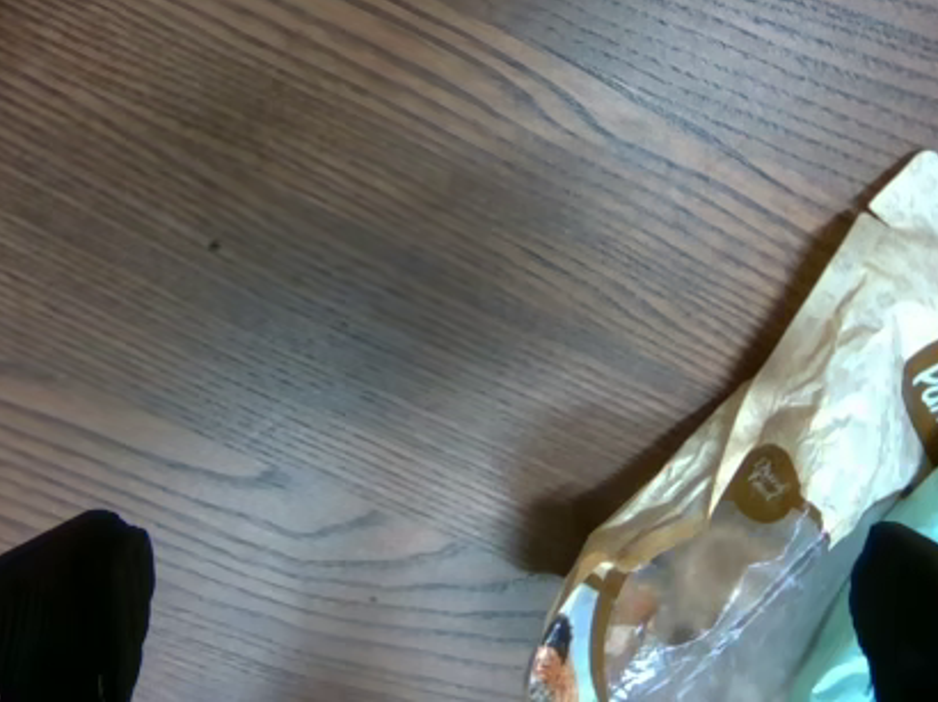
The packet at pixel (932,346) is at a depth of 8.7 in.
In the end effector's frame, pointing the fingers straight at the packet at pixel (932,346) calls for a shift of 5.2 in to the right and 1.6 in down.
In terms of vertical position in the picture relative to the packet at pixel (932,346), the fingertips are further down.
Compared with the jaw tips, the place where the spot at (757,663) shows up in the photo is lower.
